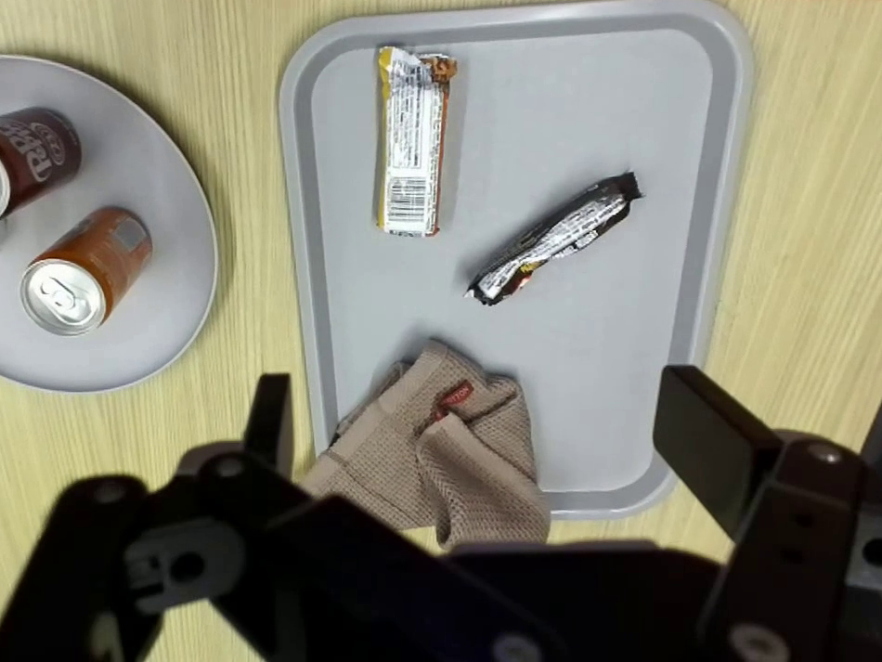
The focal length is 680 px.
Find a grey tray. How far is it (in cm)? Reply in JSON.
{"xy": [603, 383], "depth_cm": 54.8}
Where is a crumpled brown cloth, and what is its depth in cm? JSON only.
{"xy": [434, 447], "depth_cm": 54.2}
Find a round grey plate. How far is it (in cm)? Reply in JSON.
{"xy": [155, 299], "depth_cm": 53.7}
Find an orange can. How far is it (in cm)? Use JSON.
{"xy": [110, 249], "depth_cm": 45.2}
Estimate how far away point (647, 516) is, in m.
0.607
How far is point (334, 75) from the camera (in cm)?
45.8
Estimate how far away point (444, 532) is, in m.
0.524
